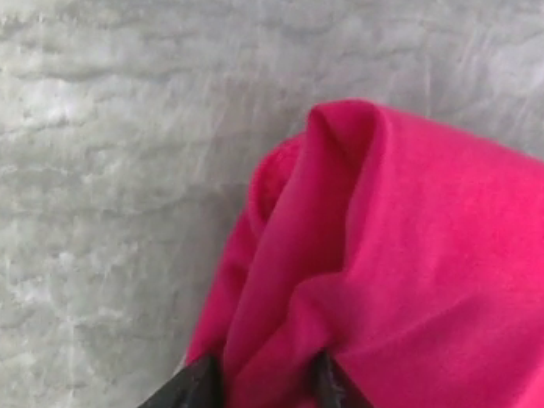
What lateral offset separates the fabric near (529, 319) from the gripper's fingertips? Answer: Right by 70 millimeters.
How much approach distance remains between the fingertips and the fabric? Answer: 18 millimeters.
